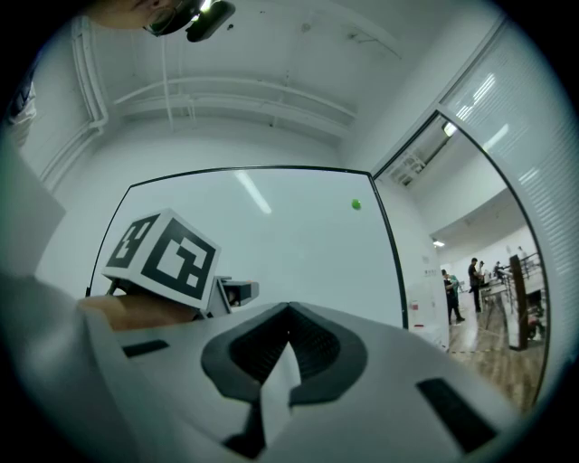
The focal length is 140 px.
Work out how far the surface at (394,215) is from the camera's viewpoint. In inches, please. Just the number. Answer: 70.1
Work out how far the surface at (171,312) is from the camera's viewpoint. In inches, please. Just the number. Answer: 2.9
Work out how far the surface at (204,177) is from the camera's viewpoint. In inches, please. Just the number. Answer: 17.4
